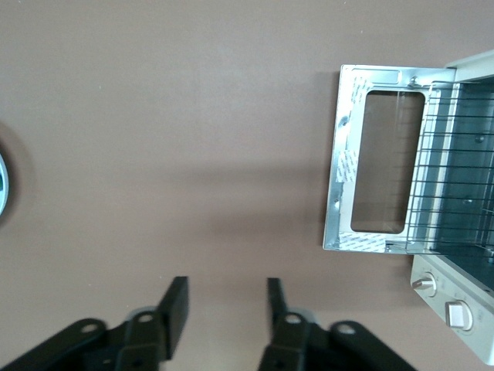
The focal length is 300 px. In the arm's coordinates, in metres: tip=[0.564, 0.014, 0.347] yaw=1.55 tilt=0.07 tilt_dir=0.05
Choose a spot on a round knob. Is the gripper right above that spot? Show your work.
Round knob: pixel (424, 284)
Spot straight below the gripper: (244, 176)
Offset right in the image ≈ 0.272 m
Offset up in the image ≈ -0.160 m
Image right, in the arm's axes = (cos(yaw), sin(yaw)) = (cos(1.55), sin(1.55)) = (0.021, 1.000)
Image up, in the arm's axes = (-sin(yaw), cos(yaw)) = (-1.000, 0.021)
Move = offset right × image right + offset up × image up = 0.272 × (0.021, 1.000) + (-0.160) × (-1.000, 0.021) = (0.166, 0.269) m
Goal = tip + move = (0.564, 0.014) + (0.166, 0.269) = (0.730, 0.283) m
Length of the move = √(0.166² + 0.269²) = 0.316 m
Lined up (within 0.02 m)? 0.316 ≥ 0.02, so no
